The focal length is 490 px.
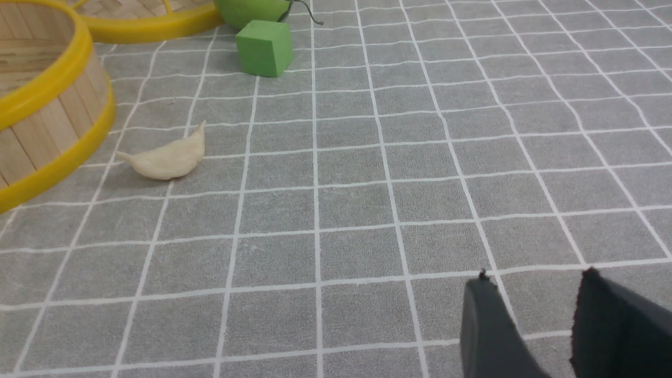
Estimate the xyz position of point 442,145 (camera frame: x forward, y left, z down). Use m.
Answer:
(0.349, -0.076, -0.031)

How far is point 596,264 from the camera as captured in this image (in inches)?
10.49

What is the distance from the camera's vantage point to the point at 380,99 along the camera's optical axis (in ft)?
1.297

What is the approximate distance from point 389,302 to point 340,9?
1.202 ft

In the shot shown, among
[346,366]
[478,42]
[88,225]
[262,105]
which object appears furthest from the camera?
[478,42]

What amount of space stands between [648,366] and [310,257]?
0.689 feet

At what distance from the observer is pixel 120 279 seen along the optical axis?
27.4 centimetres

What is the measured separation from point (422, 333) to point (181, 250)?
0.145 meters

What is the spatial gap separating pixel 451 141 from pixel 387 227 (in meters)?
0.096

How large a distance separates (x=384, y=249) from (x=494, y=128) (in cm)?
14.2

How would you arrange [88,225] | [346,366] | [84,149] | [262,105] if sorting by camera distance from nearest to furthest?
[346,366]
[88,225]
[84,149]
[262,105]

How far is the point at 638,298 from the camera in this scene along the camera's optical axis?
0.315ft

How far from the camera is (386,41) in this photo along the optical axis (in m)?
0.469

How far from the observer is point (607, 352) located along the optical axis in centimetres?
9.4

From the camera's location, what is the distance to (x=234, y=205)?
12.34 inches

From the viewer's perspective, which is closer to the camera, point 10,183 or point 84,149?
point 10,183

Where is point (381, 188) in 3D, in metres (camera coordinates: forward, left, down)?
(0.320, -0.030, -0.001)

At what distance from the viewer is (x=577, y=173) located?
0.320 metres

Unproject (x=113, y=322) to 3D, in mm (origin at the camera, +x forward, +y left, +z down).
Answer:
(253, 113, 68)

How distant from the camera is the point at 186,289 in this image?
26.7cm

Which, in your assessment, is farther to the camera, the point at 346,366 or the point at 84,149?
the point at 84,149

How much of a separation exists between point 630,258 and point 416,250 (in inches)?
4.57

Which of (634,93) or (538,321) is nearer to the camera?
(538,321)
